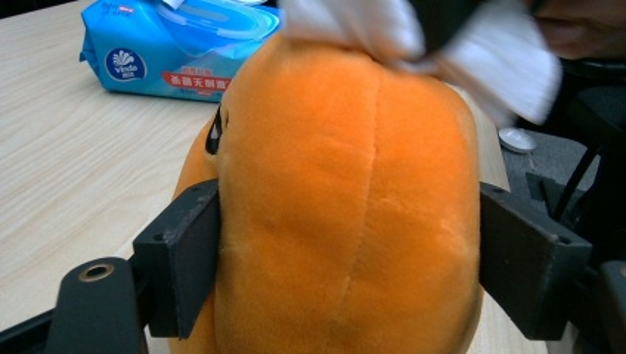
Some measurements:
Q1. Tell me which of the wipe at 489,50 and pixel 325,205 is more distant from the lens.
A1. the wipe at 489,50

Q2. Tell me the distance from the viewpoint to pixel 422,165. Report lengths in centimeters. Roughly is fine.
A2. 7 centimeters

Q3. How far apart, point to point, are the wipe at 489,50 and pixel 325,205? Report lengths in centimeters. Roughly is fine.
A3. 7 centimeters

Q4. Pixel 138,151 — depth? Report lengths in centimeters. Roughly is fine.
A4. 24 centimeters

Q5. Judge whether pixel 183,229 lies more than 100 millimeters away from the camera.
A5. nope

